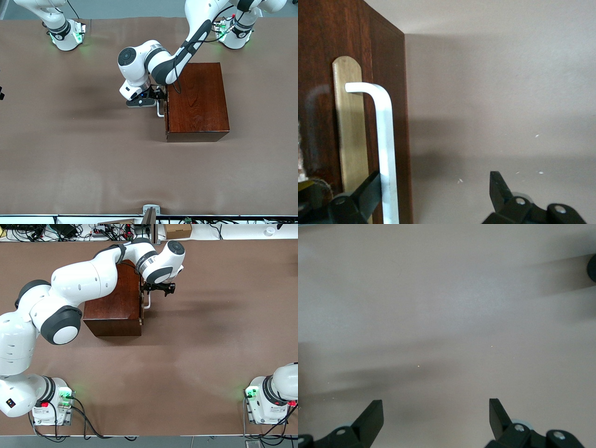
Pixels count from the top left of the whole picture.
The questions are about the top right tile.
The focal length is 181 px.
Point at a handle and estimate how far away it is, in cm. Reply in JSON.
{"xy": [386, 140], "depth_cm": 13.4}
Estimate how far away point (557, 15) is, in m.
0.24
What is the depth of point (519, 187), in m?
0.27
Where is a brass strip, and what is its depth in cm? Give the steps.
Location: (349, 126)
Endpoints: (337, 124), (365, 122)
Apparent span = sqrt((365 - 337)^2 + (124 - 122)^2) = 28 px
Physical span ≈ 2.4 cm
Distance from the camera = focal length * physical span / apparent span = 181 * 2.4 / 28 = 15.5 cm
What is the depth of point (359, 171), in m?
0.15
